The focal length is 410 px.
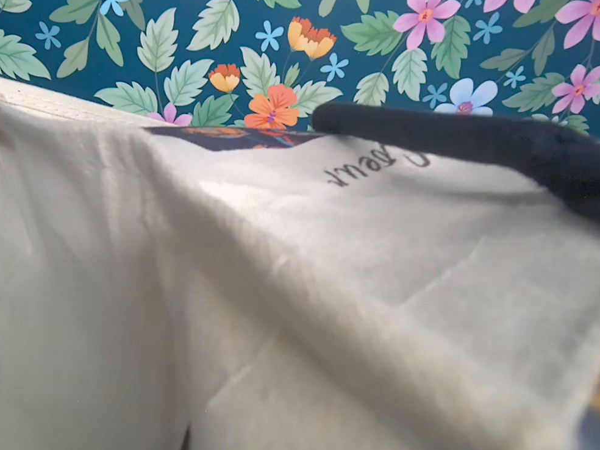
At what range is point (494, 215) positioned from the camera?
0.303 ft

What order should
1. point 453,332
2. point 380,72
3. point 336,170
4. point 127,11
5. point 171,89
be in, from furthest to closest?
point 380,72
point 171,89
point 127,11
point 336,170
point 453,332

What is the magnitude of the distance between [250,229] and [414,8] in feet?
1.702

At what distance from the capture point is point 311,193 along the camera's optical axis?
0.098 m

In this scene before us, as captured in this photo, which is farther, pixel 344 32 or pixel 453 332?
pixel 344 32

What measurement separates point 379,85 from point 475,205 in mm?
494

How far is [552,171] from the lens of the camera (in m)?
0.086

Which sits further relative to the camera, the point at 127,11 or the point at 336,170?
the point at 127,11

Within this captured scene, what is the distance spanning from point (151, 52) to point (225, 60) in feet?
0.294

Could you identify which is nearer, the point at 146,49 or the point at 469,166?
the point at 469,166

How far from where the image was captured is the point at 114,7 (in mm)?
419

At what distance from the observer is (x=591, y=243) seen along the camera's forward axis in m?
0.080

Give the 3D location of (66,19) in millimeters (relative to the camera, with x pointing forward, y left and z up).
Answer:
(411, 263, 217)

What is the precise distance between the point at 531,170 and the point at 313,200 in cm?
4.1

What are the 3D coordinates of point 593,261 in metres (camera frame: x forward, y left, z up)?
(0.076, -0.045, -0.005)

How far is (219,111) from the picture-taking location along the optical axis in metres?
0.520

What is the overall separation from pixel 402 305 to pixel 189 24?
47.0 cm

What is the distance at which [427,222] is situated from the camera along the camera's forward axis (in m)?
0.091

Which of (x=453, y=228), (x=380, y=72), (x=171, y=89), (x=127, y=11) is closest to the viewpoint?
(x=453, y=228)

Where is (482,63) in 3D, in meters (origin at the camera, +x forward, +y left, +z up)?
(0.575, -0.227, 0.197)

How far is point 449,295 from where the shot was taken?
0.070 m

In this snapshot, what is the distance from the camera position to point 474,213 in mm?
94

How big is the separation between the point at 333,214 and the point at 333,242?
0.038ft
